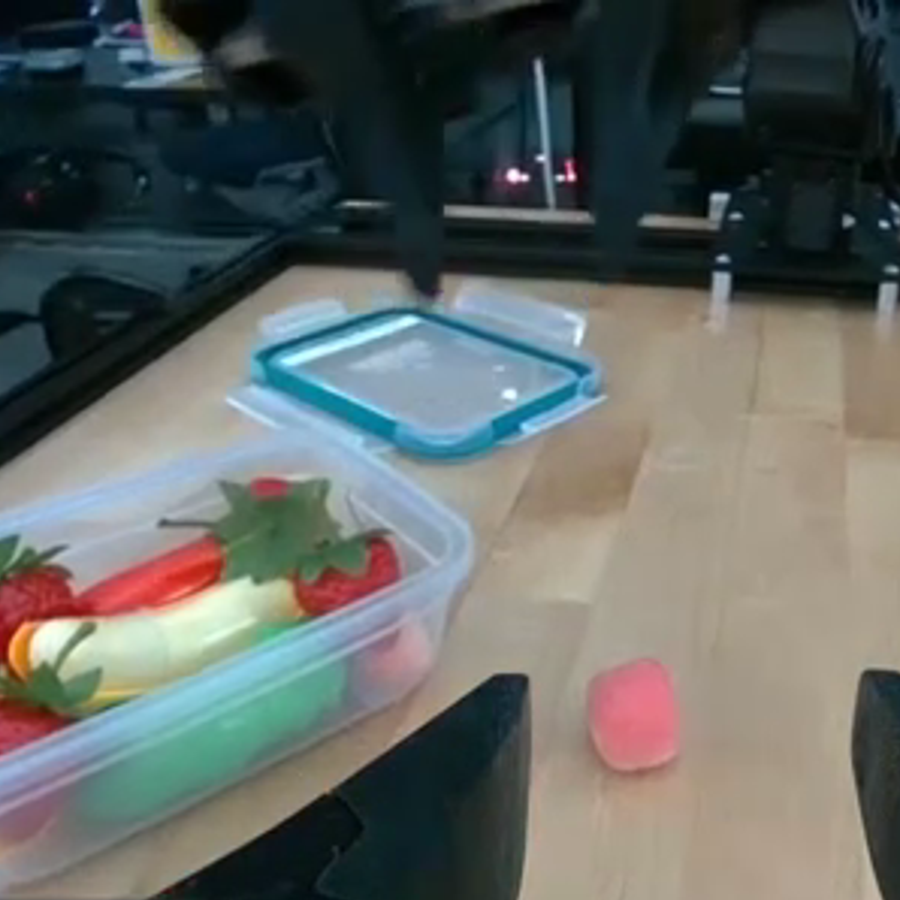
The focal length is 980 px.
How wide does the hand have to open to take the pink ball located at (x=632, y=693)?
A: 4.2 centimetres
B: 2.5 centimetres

B: 2.5 centimetres

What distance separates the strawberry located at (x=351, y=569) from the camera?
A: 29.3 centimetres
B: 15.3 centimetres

A: 29.3 centimetres

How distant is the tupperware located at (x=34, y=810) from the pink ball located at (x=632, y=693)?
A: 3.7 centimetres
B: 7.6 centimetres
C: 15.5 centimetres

C: 15.5 centimetres

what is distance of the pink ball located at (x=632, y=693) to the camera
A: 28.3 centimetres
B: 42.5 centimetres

A: 28.3 centimetres

